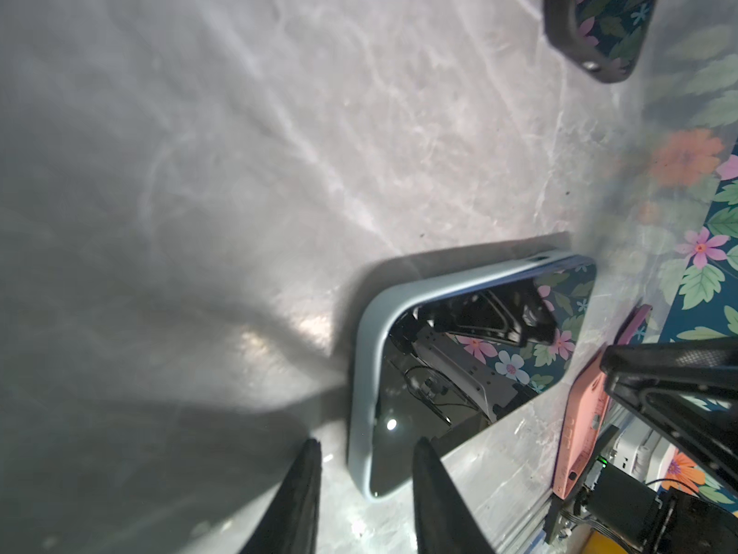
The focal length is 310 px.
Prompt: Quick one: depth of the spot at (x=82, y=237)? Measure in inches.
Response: 2.0 in

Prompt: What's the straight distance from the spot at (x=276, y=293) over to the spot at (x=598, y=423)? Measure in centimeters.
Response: 42.4 cm

